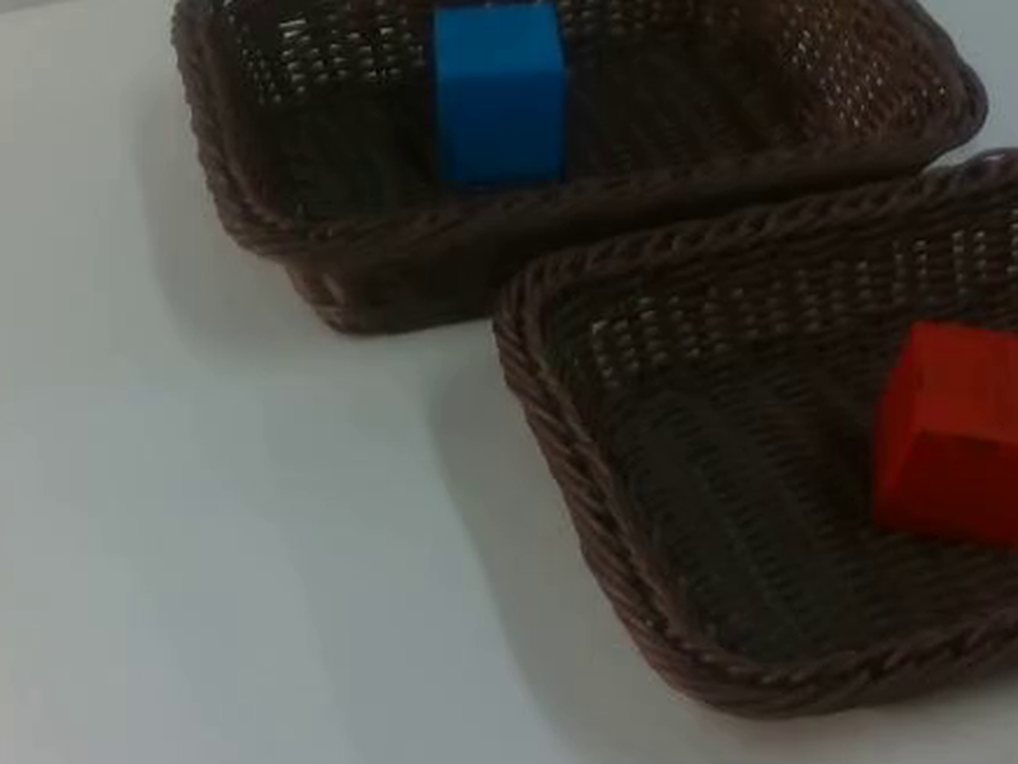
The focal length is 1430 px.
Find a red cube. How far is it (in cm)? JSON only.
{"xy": [977, 426], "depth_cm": 43.9}
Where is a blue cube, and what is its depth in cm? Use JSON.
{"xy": [498, 52], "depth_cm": 56.3}
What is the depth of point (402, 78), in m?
0.641
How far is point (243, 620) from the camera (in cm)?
47.9
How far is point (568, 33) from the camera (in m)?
0.646
